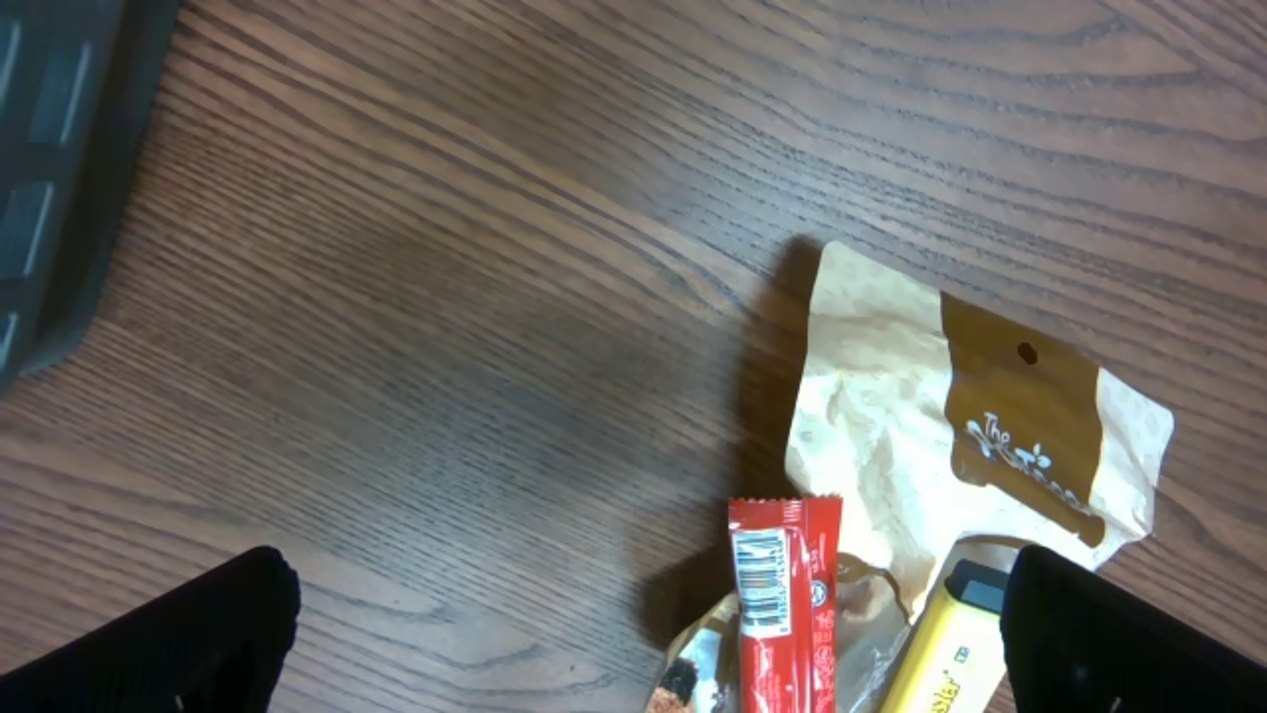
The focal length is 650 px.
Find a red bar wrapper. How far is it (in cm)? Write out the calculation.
Position in the image: (784, 531)
Edges: (741, 605), (834, 605)
Span in the image = 834 - 741 = 93 px
True span: about 2.8 cm
Distance from the camera = focal length * true span / span in the image = 650 * 2.8 / 93 = 19.6 cm
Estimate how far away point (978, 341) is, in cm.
19.3
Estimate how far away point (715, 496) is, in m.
0.234
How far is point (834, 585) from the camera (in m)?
0.193
